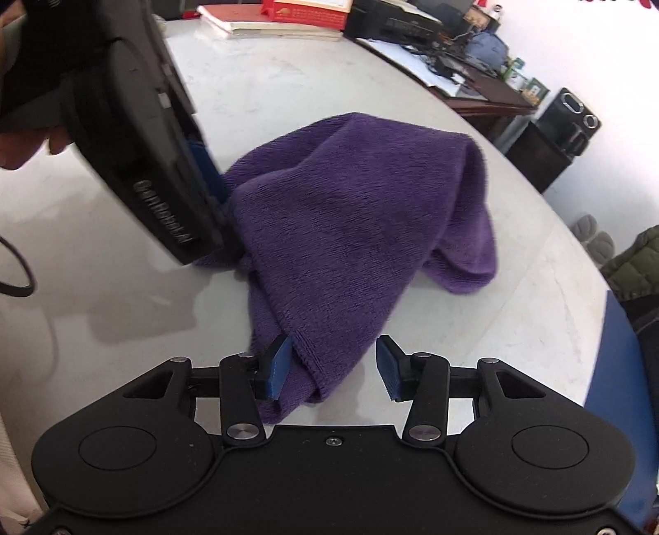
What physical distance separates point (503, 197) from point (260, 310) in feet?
1.158

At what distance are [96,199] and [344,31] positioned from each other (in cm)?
80.1

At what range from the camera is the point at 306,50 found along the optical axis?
1.448 ft

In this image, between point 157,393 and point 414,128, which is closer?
point 157,393

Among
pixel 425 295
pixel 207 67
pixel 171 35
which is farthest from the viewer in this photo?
pixel 171 35

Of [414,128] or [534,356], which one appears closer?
[414,128]

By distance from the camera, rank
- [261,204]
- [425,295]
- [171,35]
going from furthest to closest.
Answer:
[171,35]
[425,295]
[261,204]

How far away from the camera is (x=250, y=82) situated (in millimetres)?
321

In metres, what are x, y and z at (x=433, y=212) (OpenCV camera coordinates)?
(0.059, -0.034, 0.173)

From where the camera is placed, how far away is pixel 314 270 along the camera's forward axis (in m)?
0.170

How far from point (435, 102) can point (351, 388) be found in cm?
51.6

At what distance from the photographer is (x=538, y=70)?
117.5 centimetres

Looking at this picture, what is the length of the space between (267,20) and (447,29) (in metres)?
1.323

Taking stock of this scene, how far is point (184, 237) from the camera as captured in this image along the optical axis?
9.5 centimetres

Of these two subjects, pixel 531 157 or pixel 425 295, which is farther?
pixel 531 157

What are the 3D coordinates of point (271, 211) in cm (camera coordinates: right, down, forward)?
(-3.7, -3.4, 17.5)

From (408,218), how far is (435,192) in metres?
0.026

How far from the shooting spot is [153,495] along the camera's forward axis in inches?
1.33

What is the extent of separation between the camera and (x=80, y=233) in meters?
0.160

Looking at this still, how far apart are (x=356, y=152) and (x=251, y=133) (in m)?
0.134

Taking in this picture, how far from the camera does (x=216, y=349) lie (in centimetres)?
15.8

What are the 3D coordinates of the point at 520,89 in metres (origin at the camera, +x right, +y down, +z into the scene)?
(1.008, -0.981, 1.225)

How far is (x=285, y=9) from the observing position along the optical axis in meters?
0.413
